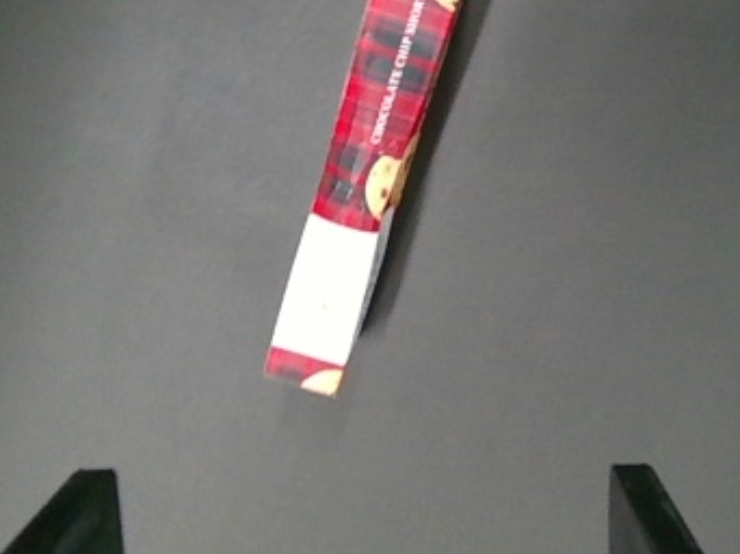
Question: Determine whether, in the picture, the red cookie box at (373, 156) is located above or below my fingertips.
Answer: In the picture, the red cookie box at (373, 156) is above the fingertips.

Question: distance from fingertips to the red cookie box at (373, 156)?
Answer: About 24.8 cm straight-line.

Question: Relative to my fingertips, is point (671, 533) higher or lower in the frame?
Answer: Point (671, 533) is lower in the frame.

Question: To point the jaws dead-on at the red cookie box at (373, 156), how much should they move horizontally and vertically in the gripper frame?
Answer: You'd move 0.9 cm left and 3.3 cm up.

